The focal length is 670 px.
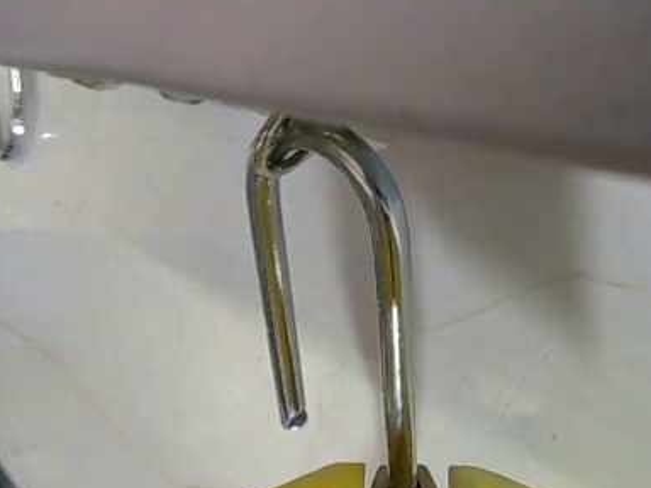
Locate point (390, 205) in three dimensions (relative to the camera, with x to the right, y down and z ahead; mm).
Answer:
(9, -5, 89)

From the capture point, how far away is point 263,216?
106mm

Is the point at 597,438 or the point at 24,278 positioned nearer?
the point at 597,438

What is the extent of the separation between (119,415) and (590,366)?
0.478 feet

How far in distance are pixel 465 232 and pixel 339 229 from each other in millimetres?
30

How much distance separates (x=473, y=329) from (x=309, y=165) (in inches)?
2.01

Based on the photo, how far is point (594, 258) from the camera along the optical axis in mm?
95

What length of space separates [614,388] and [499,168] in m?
0.039

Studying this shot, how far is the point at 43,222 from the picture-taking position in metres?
0.235

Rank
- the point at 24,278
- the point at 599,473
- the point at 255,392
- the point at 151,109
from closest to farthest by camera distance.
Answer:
the point at 599,473 < the point at 255,392 < the point at 151,109 < the point at 24,278

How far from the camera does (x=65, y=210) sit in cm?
22.3

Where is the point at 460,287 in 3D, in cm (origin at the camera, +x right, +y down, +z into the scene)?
(2.3, 0.7, 11.3)

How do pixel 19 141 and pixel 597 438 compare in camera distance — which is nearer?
pixel 597 438

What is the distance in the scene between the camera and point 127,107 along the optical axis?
193 mm

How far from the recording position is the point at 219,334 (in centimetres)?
16.3

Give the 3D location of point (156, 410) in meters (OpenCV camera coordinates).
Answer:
(-0.045, 0.045, 0.184)

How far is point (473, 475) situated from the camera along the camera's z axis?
0.272ft

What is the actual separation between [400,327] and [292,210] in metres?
0.056

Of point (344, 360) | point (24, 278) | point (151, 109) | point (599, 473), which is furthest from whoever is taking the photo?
point (24, 278)

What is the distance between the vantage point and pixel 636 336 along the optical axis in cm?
9.1

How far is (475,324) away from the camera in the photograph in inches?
4.35

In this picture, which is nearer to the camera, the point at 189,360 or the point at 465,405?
the point at 465,405
